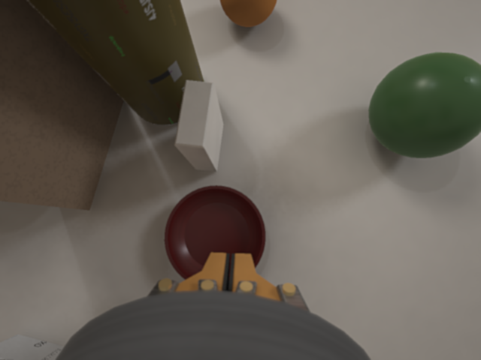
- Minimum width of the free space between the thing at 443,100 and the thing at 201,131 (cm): 8.8 cm
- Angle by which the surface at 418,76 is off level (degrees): 37°
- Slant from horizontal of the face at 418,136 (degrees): 63°
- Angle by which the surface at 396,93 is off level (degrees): 61°
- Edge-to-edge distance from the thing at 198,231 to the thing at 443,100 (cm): 8.2 cm
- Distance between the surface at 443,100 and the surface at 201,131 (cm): 11.3 cm
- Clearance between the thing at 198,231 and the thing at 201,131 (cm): 1.1 cm
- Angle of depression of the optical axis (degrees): 79°
